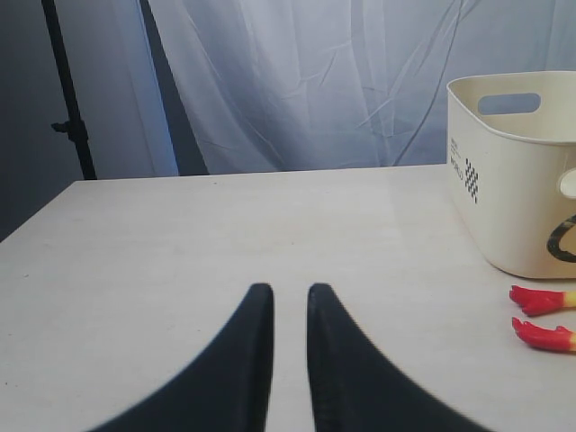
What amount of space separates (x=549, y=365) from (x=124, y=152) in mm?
956

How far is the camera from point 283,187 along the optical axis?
650 mm

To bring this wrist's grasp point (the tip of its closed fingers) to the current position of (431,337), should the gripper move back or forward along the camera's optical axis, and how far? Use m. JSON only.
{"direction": "forward", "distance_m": 0.249}

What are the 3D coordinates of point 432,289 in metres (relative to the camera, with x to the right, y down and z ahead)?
(0.138, 0.088, 0.421)

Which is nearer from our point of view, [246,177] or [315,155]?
[246,177]

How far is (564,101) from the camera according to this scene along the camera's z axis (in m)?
0.536

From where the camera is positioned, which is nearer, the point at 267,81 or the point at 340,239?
the point at 340,239

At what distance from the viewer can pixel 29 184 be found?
103.0 centimetres

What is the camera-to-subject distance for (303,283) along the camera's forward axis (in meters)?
0.444

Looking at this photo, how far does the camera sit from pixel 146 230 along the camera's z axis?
57.1cm

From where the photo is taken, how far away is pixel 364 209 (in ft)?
1.872

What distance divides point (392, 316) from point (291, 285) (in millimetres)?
104

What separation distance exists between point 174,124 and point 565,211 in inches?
33.11

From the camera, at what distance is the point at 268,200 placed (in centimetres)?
61.6

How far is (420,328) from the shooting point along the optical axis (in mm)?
378

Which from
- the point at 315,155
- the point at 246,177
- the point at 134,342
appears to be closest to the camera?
the point at 134,342

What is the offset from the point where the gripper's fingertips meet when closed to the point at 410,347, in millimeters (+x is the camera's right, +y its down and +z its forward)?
(98, 90, 240)

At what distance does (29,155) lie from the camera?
992 millimetres

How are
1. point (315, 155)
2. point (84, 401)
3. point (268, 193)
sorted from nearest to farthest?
point (84, 401) < point (268, 193) < point (315, 155)

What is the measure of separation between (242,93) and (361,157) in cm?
26.0

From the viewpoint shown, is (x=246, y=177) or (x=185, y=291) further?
(x=246, y=177)

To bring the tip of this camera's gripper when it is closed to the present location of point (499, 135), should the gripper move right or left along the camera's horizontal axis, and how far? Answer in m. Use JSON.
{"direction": "right", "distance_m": 0.177}

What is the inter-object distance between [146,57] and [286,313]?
2.378 ft

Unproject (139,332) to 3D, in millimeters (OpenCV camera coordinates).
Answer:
(-133, 123, 403)

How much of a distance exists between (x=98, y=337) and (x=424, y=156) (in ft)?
2.064

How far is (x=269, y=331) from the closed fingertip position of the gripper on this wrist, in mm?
21

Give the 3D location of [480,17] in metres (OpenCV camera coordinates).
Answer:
(0.295, -0.272, 0.682)
